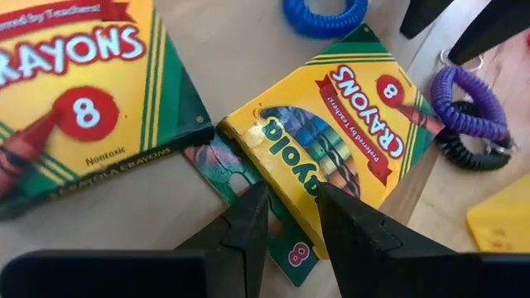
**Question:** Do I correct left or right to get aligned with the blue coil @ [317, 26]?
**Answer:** Right

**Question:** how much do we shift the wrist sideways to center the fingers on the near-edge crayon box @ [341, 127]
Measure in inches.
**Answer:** Right: 0.8 inches

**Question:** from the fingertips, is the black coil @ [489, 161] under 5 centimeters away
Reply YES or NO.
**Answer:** NO

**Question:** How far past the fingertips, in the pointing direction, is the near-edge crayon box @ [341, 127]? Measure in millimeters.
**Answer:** 10 millimeters

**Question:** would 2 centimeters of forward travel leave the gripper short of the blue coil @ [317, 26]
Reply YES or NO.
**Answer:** YES

